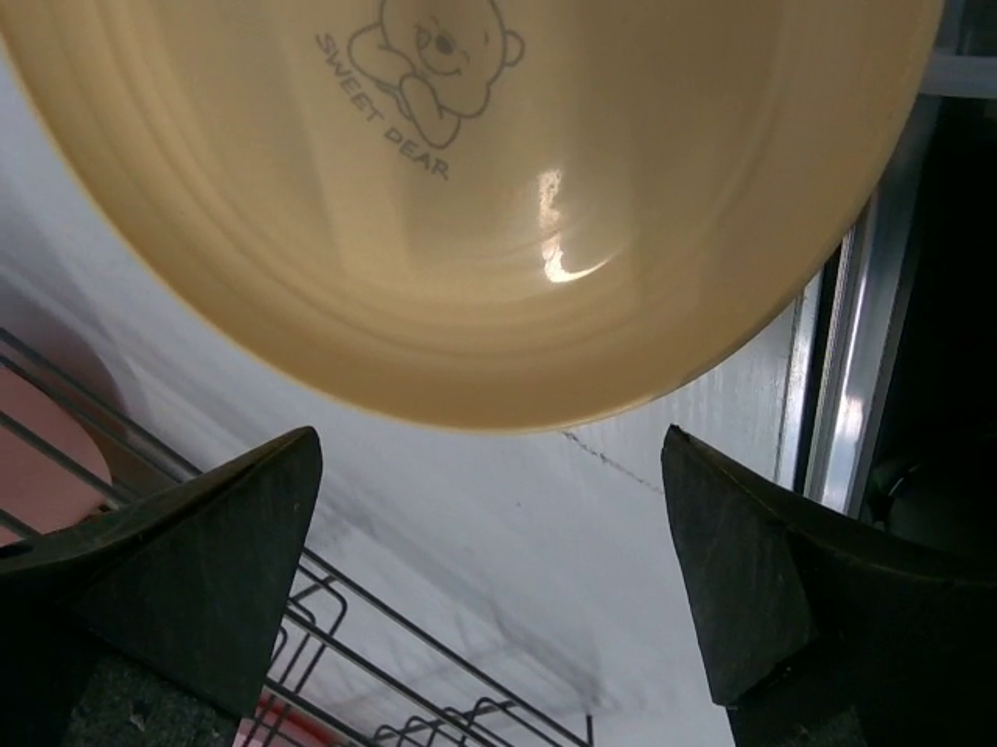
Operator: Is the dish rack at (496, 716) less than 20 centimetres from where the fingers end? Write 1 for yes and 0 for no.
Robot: 0
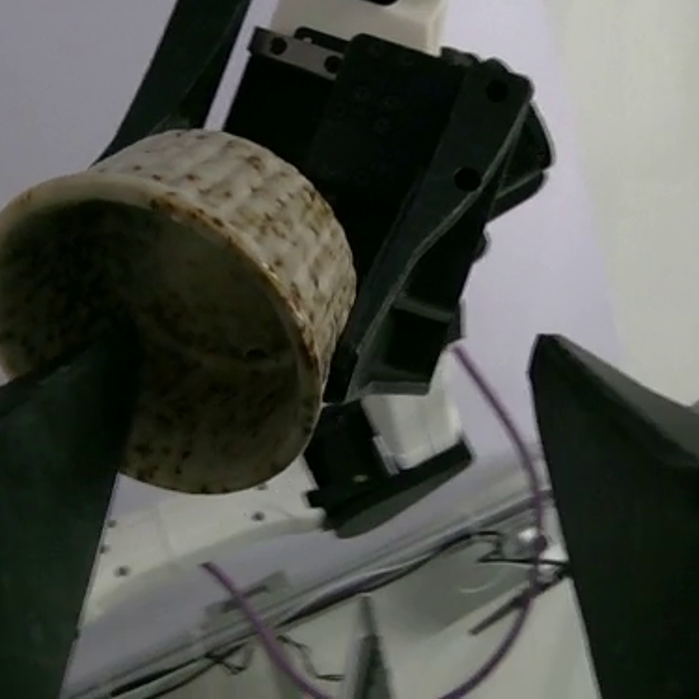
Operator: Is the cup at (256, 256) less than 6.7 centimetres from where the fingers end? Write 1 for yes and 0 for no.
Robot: 1
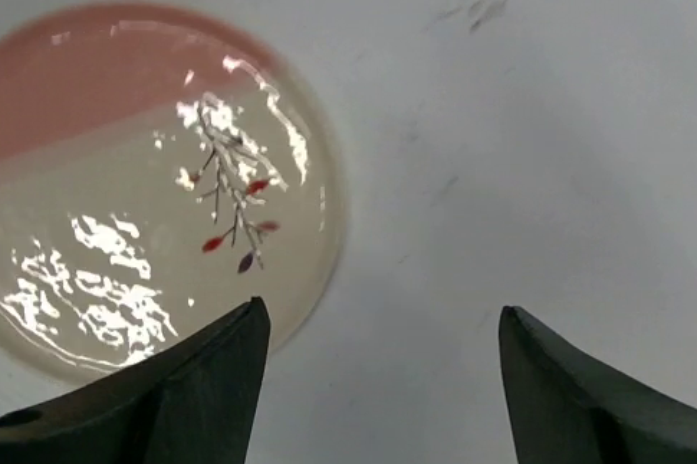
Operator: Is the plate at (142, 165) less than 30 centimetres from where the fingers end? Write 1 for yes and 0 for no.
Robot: 1
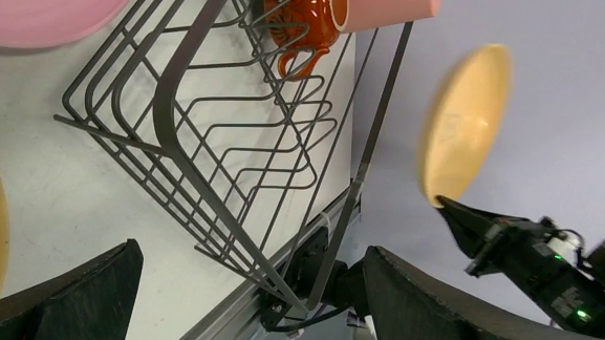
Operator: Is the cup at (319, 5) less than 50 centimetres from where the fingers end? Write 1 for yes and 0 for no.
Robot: 1
